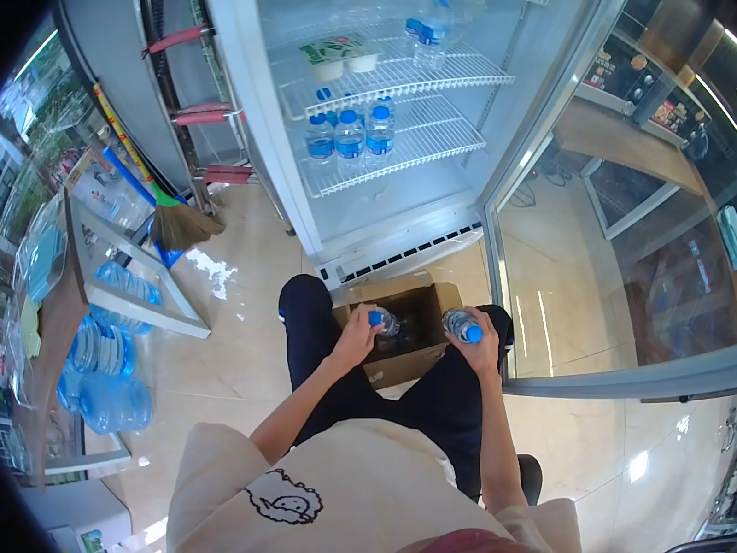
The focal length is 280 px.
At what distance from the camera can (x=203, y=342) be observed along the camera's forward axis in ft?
3.389

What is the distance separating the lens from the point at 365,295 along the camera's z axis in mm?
765

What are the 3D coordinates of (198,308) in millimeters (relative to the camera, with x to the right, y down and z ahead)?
(-761, 142, 1089)

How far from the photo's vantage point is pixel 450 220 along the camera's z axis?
87.6cm

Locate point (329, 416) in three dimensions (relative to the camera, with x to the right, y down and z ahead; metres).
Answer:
(-0.080, 0.274, 0.507)

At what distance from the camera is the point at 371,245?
0.847m

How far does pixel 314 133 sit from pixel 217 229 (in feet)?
3.001

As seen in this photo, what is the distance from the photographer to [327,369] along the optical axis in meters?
0.527

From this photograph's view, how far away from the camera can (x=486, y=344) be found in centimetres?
52.2

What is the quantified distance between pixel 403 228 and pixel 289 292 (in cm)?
40.1

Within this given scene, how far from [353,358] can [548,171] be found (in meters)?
1.514

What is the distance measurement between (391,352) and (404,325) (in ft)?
0.375

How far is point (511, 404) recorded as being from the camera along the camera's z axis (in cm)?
92.5

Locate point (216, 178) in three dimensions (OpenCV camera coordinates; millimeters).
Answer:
(-613, -387, 963)

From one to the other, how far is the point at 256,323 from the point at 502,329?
90.8 centimetres

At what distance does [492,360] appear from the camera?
0.525m

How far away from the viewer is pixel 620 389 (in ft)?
0.896
